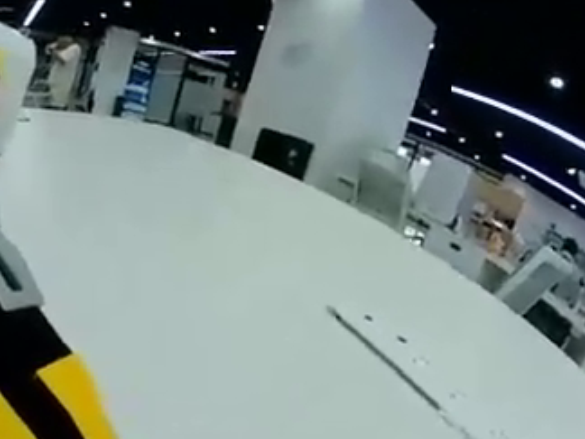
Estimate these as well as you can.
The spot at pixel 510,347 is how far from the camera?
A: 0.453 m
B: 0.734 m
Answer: A: 0.453 m
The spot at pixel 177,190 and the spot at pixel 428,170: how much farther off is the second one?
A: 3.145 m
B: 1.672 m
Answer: B: 1.672 m
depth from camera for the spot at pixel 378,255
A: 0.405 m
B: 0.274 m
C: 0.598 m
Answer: C: 0.598 m
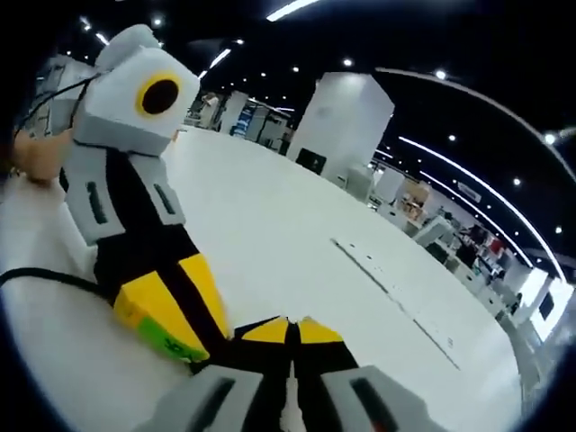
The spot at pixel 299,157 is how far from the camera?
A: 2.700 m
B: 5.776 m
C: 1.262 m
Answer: A: 2.700 m
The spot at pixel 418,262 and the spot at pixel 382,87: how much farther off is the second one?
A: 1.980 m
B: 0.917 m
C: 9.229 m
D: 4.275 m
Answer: A: 1.980 m
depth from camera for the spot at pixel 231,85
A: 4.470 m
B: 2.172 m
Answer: A: 4.470 m
